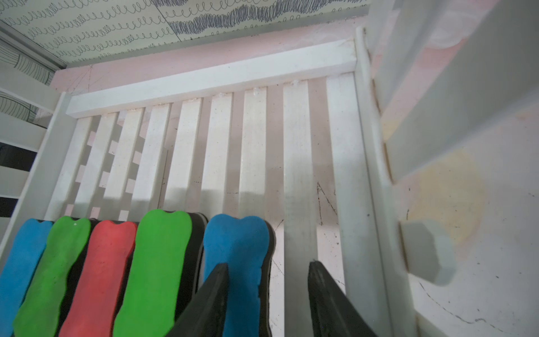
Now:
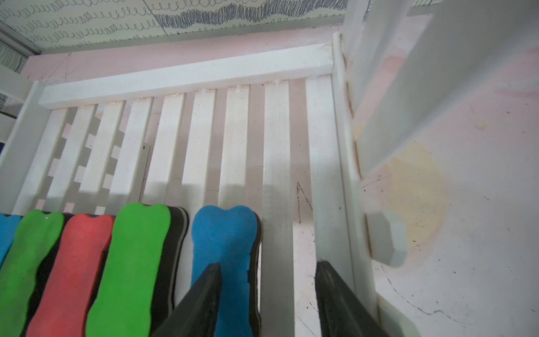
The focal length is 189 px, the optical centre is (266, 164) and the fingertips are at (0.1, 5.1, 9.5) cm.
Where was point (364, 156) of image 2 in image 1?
[397, 159]
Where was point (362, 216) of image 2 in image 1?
[395, 225]
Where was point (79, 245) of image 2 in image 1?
[105, 251]
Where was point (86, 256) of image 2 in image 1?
[111, 262]
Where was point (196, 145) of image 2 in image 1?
[215, 150]
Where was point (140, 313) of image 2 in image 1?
[165, 322]
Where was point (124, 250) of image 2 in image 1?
[147, 257]
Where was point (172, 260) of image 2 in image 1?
[194, 268]
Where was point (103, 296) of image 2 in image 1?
[128, 302]
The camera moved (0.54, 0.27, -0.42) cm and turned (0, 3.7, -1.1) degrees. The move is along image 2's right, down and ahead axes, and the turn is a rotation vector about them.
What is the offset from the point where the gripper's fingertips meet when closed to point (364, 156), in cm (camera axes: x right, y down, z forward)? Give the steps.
Same point in image 1: (397, 159)
Lens distortion: small
Without the rotation = (397, 159) rotated by (0, -3.7, 1.1) degrees = (380, 162)
Parallax in x = 380 - 364 = 16 px
Pixels from centre = 380 - 266 = 114 px
Depth = (focal length × move right - pixels from centre × move ahead) / parallax = (189 × 0.54 - 114 × (-0.42)) / 16 = (102.06 - (-47.88)) / 16 = 149.94 / 16 = 9.4 cm
Right of the camera = (x - centre x) × depth / focal length = (364 - 266) × 9.4 / 189 = 4.9 cm
Down from the camera = (y - centre y) × depth / focal length = (156 - 164) × 9.4 / 189 = -0.4 cm
From the fingertips = (right, down, depth) - fingertips = (4.9, -0.4, 9.4) - (0.1, 5.1, 9.5) = (4.8, -5.5, -0.1) cm
Would the fingertips close on that exact spot? no
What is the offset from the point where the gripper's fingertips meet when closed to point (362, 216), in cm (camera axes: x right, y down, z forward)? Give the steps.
Same point in image 1: (395, 225)
Lens distortion: small
Without the rotation = (395, 225) rotated by (0, -3.7, 1.1) degrees = (377, 225)
Parallax in x = 377 - 362 = 15 px
Pixels from centre = 377 - 266 = 111 px
Depth = (focal length × move right - pixels from centre × move ahead) / parallax = (189 × 0.54 - 111 × (-0.42)) / 15 = (102.06 - (-46.62)) / 15 = 148.68 / 15 = 9.9 cm
Right of the camera ≈ 5.0 cm
Down from the camera ≈ 2.5 cm
From the fingertips = (right, down, depth) - fingertips = (5.0, 2.5, 9.9) - (0.1, 5.1, 9.5) = (4.9, -2.6, 0.4) cm
Would the fingertips close on that exact spot? no
